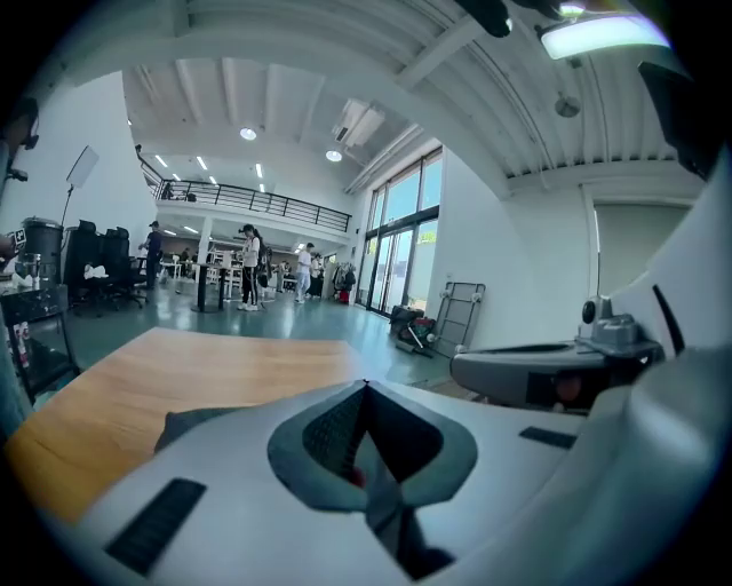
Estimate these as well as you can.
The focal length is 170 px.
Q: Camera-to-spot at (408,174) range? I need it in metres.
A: 4.34 meters
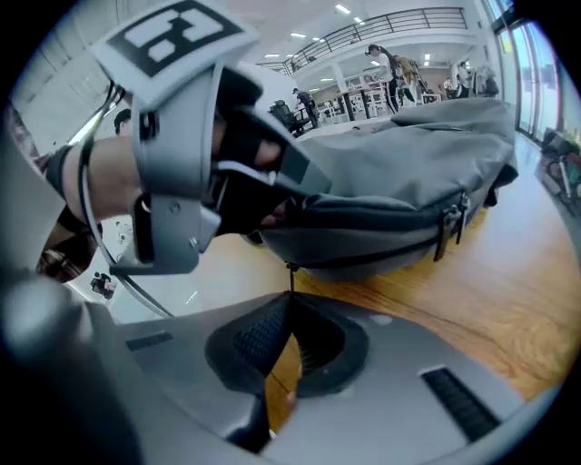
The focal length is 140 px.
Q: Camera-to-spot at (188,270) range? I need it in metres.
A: 0.10 meters
